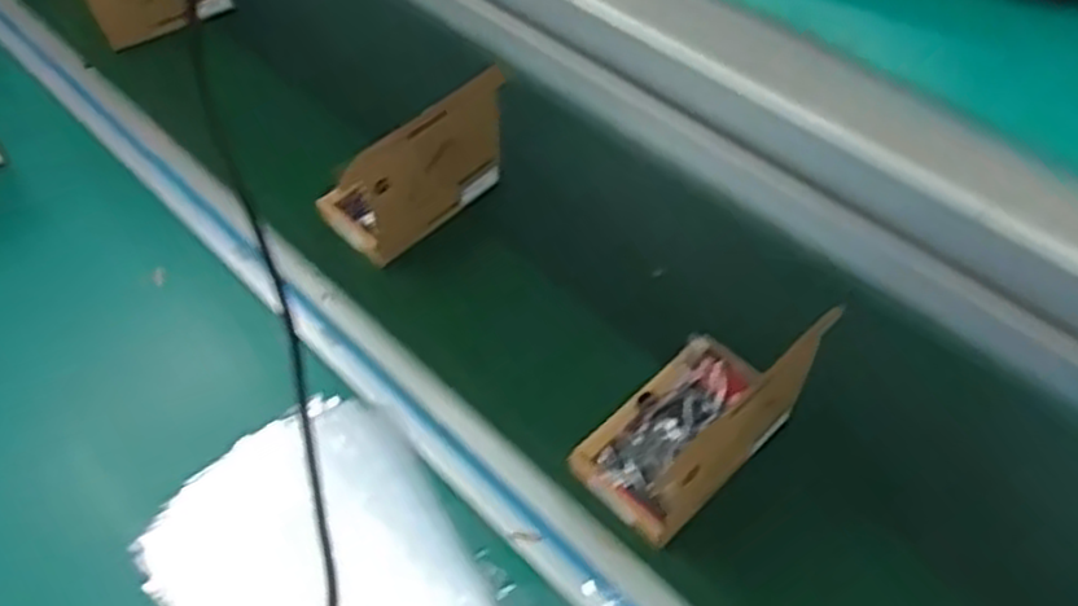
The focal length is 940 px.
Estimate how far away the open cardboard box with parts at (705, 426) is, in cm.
58.2
